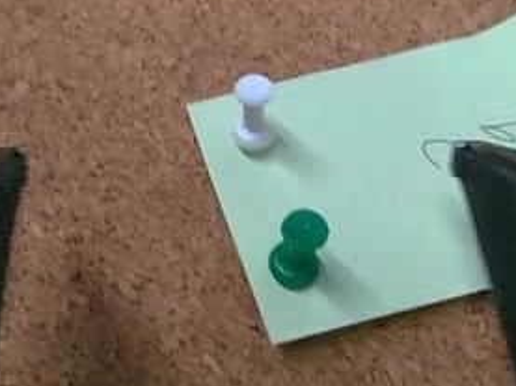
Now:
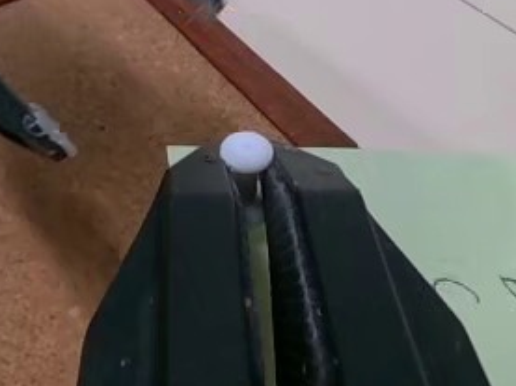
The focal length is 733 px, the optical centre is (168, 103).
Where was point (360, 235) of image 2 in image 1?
on the gripper
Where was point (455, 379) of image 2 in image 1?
on the gripper
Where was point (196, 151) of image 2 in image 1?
on the gripper
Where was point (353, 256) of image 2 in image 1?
on the gripper
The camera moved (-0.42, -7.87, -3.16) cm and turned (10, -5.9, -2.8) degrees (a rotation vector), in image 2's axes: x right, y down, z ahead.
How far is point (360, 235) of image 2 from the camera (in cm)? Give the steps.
Match in image 1: it moves with the camera, so can't triangulate
Depth by eye: about 7.2 cm
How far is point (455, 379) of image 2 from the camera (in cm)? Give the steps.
Match in image 1: it moves with the camera, so can't triangulate
Depth by eye: about 6.1 cm
